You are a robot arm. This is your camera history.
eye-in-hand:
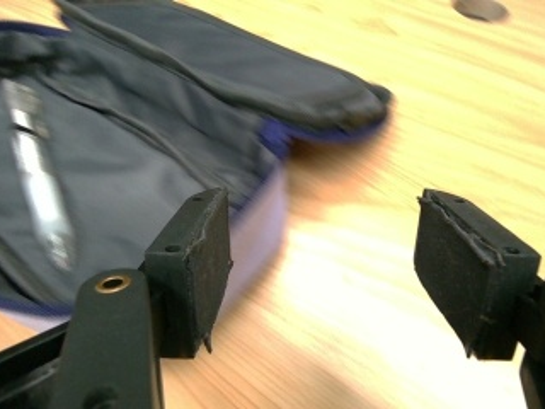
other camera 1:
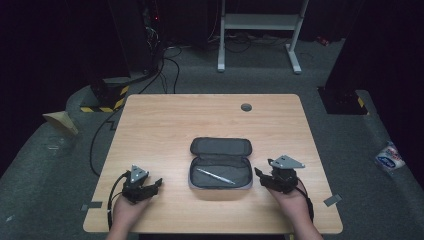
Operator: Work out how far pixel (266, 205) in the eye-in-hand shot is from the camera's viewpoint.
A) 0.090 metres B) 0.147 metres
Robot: B) 0.147 metres
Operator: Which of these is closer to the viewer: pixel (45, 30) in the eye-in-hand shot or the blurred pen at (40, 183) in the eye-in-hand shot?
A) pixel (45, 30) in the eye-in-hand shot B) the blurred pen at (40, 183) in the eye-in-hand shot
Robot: B) the blurred pen at (40, 183) in the eye-in-hand shot
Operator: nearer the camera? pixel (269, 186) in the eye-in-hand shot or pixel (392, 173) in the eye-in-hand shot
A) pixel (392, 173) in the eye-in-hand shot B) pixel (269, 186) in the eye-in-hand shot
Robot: B) pixel (269, 186) in the eye-in-hand shot
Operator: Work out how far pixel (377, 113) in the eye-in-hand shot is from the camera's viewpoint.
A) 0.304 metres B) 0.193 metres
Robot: B) 0.193 metres
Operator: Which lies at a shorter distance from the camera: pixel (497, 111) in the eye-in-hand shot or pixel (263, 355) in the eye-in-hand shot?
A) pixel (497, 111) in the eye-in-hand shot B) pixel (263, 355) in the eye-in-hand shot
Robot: B) pixel (263, 355) in the eye-in-hand shot
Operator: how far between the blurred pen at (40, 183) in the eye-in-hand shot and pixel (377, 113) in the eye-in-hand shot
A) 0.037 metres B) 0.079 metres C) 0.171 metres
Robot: C) 0.171 metres
